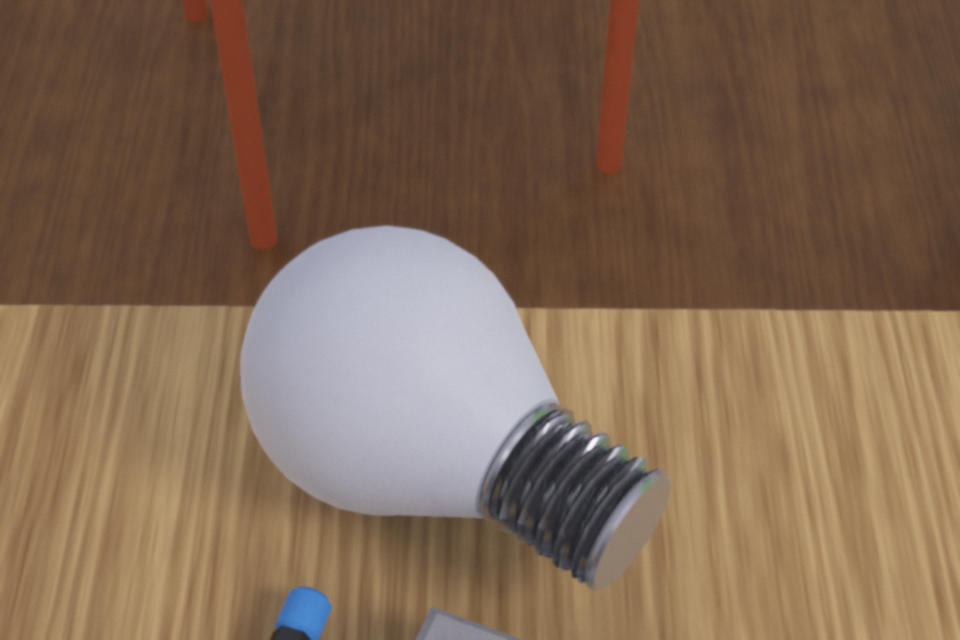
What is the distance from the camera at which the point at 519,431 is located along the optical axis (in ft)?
0.891

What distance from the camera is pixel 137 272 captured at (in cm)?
153.7

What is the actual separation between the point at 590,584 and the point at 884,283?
52.16 inches

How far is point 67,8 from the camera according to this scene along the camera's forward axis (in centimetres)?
180.5

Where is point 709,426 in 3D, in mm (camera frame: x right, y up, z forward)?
(49, -23, 322)

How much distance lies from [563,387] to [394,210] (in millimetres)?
1277

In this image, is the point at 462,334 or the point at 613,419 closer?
the point at 462,334

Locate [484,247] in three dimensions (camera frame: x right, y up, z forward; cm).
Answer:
(0.5, 7.5, 156.1)

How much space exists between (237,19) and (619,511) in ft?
3.730

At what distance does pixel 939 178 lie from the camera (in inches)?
64.08

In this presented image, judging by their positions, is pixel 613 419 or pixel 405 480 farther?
pixel 613 419

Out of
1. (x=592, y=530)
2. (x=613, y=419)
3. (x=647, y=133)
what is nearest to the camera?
(x=592, y=530)

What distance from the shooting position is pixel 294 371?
0.272 metres

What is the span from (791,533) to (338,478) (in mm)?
94

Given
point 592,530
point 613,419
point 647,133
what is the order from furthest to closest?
point 647,133 > point 613,419 > point 592,530

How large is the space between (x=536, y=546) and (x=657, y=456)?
0.054m

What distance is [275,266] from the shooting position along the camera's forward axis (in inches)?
60.76

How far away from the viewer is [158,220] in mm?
1584

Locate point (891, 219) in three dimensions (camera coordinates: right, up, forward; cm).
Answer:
(43.1, 10.5, 158.9)

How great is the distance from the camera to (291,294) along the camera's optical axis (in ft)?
0.913

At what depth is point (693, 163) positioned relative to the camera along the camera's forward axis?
5.384 feet

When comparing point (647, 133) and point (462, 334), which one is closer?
point (462, 334)

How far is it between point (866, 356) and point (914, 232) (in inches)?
51.15
